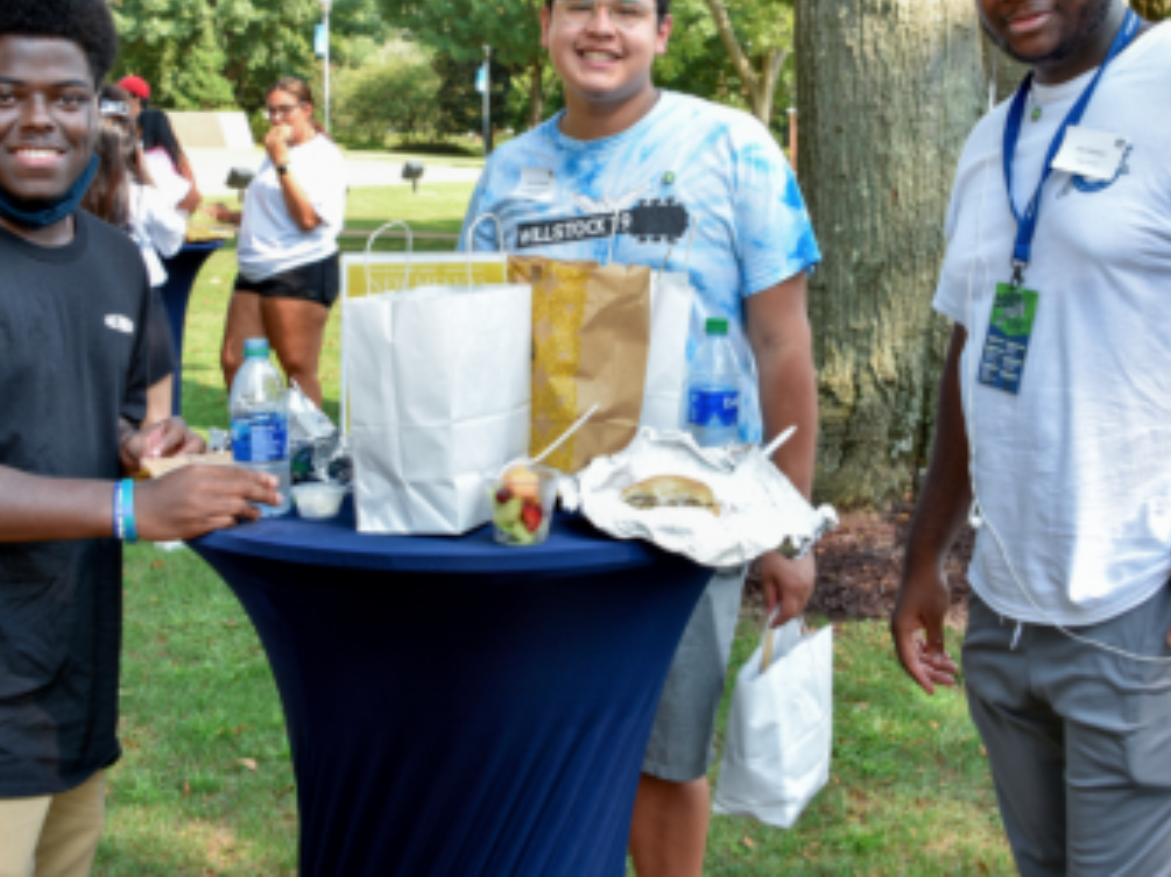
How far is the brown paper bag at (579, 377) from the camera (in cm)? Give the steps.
Endpoints: (576, 260), (570, 472)
True size: about 34.6 cm
Size in the image = sqrt((576 - 570)^2 + (472 - 260)^2) = 212 px
Focal length: about 1360 px
Depth = focal length * true size / size in the image = 1360 * 34.6 / 212 = 222.0 cm
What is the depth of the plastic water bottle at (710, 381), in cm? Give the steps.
Endpoints: (713, 316), (713, 447)
True size: about 22.3 cm
Size in the image = 447 - 316 = 131 px
Depth = focal length * true size / size in the image = 1360 * 22.3 / 131 = 231.5 cm
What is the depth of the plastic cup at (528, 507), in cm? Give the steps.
Endpoints: (521, 460), (521, 545)
True size: about 12.3 cm
Size in the image = 545 - 460 = 85 px
Depth = focal length * true size / size in the image = 1360 * 12.3 / 85 = 196.8 cm
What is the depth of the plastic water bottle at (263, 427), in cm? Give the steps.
Endpoints: (255, 337), (262, 516)
True size: about 28.5 cm
Size in the image = sqrt((262 - 255)^2 + (516 - 337)^2) = 179 px
Depth = focal length * true size / size in the image = 1360 * 28.5 / 179 = 216.5 cm
